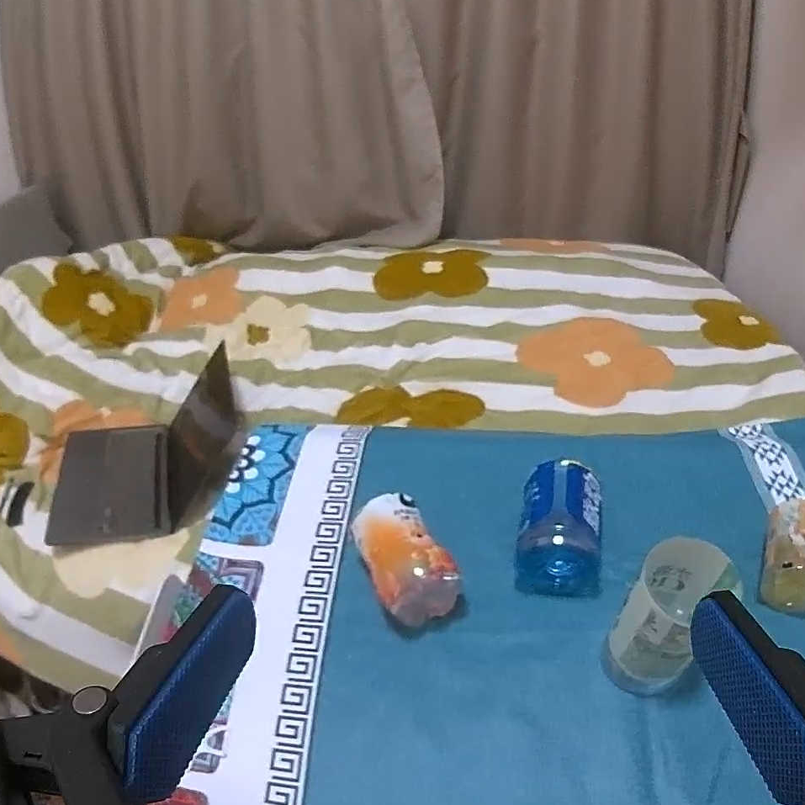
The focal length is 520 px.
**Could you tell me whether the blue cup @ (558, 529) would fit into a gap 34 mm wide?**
no

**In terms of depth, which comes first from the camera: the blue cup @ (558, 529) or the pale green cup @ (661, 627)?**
The pale green cup sits closer.

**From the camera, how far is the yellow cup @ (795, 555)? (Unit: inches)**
13.4 in or so.

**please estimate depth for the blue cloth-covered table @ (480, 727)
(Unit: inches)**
Approximately 12.1 in.

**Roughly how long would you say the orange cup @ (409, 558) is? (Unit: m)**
Probably 0.099 m.

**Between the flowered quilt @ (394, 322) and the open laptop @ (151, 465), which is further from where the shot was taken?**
The flowered quilt is more distant.

